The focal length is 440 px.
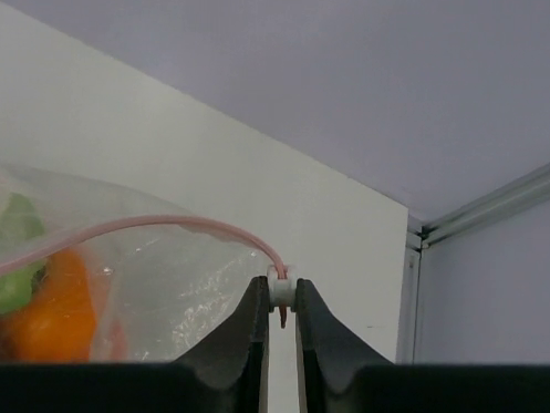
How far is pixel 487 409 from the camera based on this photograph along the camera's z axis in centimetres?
3.1

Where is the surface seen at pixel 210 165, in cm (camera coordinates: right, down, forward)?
(-8.3, -5.2, 56.9)

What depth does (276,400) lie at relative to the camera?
1.578ft

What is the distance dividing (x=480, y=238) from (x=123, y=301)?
51.0 cm

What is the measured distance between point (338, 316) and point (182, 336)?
0.738 feet

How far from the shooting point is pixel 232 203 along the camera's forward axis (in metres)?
0.561

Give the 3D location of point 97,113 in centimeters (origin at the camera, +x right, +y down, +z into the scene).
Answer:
(-21.1, -11.1, 52.9)

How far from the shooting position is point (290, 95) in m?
0.559

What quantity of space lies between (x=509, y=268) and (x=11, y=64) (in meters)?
0.666

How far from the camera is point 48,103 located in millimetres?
508

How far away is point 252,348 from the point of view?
87mm

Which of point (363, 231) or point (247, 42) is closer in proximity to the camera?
point (247, 42)

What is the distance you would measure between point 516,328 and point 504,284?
66 millimetres

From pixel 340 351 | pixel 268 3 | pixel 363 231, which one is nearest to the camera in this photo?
pixel 340 351

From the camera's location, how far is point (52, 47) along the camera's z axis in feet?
1.768

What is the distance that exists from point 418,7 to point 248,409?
1.470 feet

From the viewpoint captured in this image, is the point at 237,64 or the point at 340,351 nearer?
the point at 340,351

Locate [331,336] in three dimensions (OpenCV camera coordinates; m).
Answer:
(0.012, 0.028, 0.092)

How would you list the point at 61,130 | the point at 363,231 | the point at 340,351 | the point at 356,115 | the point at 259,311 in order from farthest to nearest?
the point at 363,231, the point at 356,115, the point at 61,130, the point at 259,311, the point at 340,351

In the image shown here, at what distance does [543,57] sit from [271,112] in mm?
318

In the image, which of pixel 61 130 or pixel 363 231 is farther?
pixel 363 231

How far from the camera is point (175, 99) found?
585 millimetres

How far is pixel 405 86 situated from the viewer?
0.508 meters
